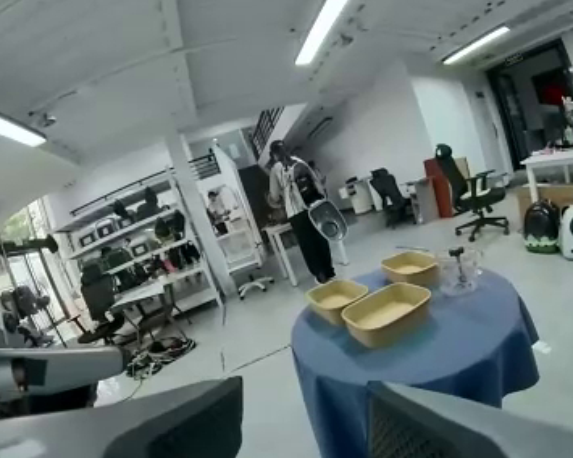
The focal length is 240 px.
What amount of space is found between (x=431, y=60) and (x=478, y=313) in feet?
16.342

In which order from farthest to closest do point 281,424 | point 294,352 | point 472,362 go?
point 281,424 > point 294,352 > point 472,362

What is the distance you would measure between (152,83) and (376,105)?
3.664 m

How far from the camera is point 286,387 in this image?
1197 millimetres

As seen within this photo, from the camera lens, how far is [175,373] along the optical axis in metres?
1.727

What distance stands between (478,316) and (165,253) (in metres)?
3.309

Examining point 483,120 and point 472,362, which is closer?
point 472,362

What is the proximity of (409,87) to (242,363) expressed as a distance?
4414mm

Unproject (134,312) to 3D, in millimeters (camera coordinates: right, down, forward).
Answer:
(-1974, 1014, 2779)

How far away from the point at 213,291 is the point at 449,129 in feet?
14.667

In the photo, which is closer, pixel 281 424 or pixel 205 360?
pixel 281 424

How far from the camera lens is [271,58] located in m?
2.960

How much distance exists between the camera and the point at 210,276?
10.336ft

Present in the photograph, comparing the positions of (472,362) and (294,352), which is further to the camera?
(294,352)

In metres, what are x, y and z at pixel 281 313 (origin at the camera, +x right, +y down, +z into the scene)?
(-0.053, 0.808, 2.244)

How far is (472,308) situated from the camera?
1.179 feet

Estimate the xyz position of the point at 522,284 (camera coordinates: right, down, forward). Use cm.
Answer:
(158.8, 32.5, 120.3)

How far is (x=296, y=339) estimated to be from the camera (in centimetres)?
48.9

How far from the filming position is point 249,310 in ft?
8.620

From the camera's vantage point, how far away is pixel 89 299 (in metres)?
2.555

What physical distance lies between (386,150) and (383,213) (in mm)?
1200

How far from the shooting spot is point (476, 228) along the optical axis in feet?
7.442

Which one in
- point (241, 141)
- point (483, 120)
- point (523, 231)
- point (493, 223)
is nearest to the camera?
point (523, 231)
